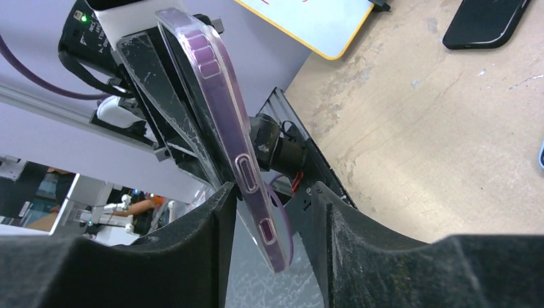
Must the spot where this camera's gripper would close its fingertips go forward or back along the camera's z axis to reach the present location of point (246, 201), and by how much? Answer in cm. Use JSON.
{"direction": "back", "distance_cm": 2.1}

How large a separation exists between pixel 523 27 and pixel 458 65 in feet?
0.215

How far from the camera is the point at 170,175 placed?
0.912m

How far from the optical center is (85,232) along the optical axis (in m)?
1.103

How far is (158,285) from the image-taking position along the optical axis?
5.5 centimetres

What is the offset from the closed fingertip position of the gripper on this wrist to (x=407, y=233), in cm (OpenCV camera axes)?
(15.5, 7.3, 17.7)

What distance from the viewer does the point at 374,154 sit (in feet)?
1.336

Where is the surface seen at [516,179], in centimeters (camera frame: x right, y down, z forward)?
(22.3, 2.0, 25.7)

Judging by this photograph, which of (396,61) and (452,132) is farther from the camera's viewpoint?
(396,61)

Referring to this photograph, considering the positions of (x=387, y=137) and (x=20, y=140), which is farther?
(x=20, y=140)

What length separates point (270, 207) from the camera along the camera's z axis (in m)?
0.137

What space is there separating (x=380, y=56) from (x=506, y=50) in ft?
0.625

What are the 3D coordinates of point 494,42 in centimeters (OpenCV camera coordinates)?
(24.2, -13.0, 30.7)

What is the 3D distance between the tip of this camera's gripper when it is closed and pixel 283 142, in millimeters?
352

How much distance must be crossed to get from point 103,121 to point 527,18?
60.4 centimetres

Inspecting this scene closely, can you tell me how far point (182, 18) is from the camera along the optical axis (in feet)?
0.338

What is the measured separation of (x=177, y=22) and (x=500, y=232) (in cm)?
31.0

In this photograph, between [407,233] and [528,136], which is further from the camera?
[407,233]

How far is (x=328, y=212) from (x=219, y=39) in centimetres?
7.1

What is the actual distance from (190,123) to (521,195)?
11.50 inches

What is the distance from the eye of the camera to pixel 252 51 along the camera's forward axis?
690 millimetres

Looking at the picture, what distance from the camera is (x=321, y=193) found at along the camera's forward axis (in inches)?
4.84

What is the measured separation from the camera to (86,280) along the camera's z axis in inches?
1.41

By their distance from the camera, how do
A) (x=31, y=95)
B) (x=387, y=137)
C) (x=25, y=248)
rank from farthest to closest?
(x=31, y=95) → (x=387, y=137) → (x=25, y=248)

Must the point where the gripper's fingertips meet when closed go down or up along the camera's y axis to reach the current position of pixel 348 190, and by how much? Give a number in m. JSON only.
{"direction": "down", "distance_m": 0.033}

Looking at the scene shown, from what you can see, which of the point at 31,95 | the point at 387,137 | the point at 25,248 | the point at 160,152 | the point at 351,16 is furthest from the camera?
the point at 31,95

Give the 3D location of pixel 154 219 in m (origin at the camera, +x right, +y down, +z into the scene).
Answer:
(-0.634, 0.316, 1.437)
